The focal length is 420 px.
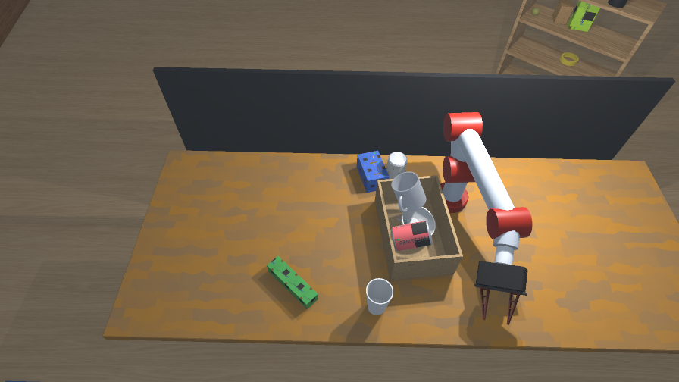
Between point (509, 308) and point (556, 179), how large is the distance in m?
0.65

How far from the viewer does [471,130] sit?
126.4 cm

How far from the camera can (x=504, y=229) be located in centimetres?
114.6

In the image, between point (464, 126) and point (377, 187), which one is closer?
point (464, 126)

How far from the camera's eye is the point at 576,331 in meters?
1.20

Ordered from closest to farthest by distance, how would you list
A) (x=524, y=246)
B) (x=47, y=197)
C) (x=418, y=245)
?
1. (x=418, y=245)
2. (x=524, y=246)
3. (x=47, y=197)

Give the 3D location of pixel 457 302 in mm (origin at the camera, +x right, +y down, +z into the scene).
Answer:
(350, 332, 1244)

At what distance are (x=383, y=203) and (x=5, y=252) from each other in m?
2.02

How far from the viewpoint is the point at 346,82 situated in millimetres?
1496

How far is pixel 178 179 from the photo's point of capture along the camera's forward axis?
4.960 ft

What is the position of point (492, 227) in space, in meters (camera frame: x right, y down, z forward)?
(0.433, 0.102, 1.181)

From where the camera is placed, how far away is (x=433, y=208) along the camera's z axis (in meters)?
1.43

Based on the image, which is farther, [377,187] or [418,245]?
[377,187]

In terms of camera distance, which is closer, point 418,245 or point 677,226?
point 418,245

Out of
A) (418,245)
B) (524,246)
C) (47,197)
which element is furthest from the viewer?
(47,197)

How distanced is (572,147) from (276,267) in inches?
51.86

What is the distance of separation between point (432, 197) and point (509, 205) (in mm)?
301

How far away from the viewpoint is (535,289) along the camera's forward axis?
50.06 inches

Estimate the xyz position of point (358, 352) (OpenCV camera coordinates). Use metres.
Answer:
(0.085, 0.711, 1.839)

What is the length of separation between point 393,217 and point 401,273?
228mm

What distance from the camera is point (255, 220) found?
4.622 feet

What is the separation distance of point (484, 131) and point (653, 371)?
1.28 m

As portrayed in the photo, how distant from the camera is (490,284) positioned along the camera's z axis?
113.0 cm
